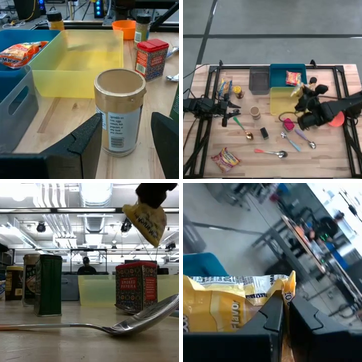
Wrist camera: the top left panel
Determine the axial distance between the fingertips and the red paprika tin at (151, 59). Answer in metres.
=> The red paprika tin at (151, 59): 0.257 m.
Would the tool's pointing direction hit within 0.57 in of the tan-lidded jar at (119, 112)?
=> no
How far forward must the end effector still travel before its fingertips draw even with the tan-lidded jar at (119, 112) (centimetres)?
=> About 6.0 cm.
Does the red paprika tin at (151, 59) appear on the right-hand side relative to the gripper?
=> yes
